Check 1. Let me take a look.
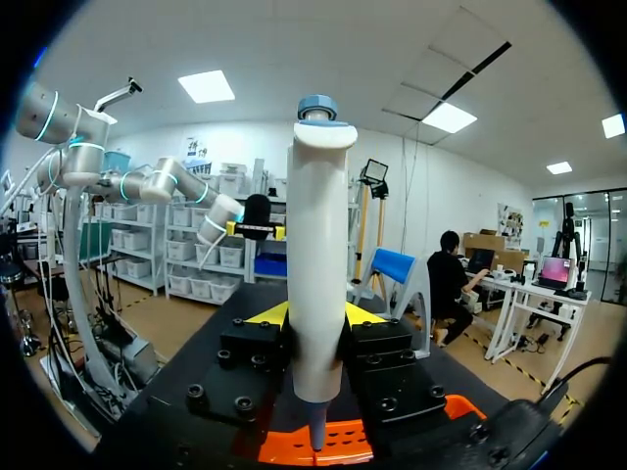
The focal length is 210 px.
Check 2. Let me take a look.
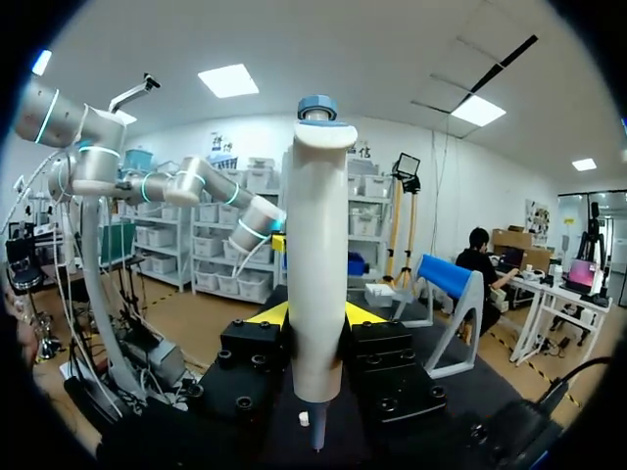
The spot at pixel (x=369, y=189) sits 7.0 ft from the camera.
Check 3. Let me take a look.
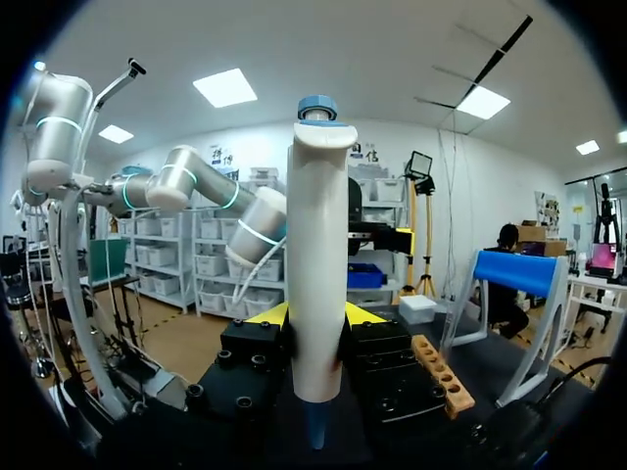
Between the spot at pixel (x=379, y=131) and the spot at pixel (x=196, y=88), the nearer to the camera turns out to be the spot at pixel (x=196, y=88).
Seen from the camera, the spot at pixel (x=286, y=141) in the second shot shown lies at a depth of 8.8 ft.
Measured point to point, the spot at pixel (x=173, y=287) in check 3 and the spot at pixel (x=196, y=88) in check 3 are 8.6 ft apart.
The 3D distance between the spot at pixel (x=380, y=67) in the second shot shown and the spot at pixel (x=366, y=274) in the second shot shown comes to 7.2 ft.
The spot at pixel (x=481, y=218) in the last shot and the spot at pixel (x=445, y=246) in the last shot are 2.7 ft apart.
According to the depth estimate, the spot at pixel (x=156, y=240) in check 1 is 7.0 ft from the camera.
